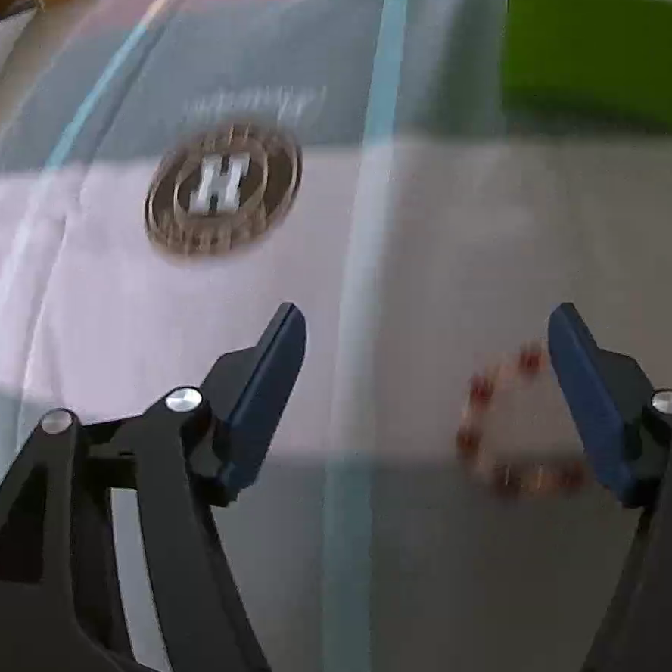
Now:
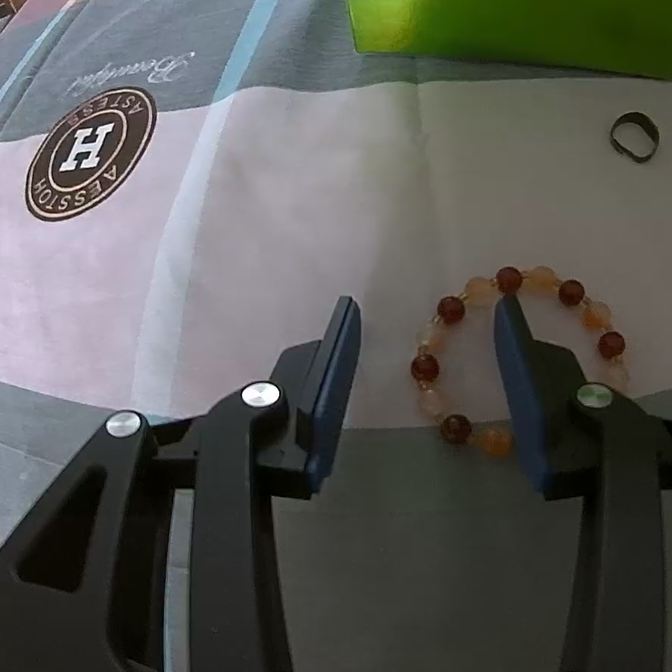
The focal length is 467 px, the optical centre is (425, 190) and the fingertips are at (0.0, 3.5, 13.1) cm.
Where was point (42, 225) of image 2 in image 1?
[176, 264]
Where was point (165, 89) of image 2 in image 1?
[301, 127]
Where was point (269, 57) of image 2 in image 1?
[415, 103]
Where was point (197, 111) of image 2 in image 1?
[347, 154]
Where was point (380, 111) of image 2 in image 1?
[531, 166]
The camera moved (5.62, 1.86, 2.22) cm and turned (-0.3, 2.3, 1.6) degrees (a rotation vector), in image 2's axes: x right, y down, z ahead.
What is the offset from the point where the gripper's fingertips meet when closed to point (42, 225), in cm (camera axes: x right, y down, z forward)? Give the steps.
Same point in image 1: (176, 264)
Lens distortion: too large to triangulate
Depth ≈ 15.2 cm
Right of the camera ≈ -16.7 cm
Down from the camera ≈ 1.6 cm
Offset = (right, down, depth) − fingertips = (-16.7, 1.6, 15.2) − (0.0, 3.5, 13.1) = (-16.7, -1.9, 2.1) cm
Between the fingers? no
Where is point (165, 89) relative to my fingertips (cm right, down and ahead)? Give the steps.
Same point in image 1: (301, 127)
Lens distortion: too large to triangulate
Depth ≈ 19.8 cm
Right of the camera ≈ -12.6 cm
Down from the camera ≈ -4.9 cm
Offset = (right, down, depth) − fingertips = (-12.6, -4.9, 19.8) − (0.0, 3.5, 13.1) = (-12.6, -8.4, 6.7) cm
Between the fingers? no
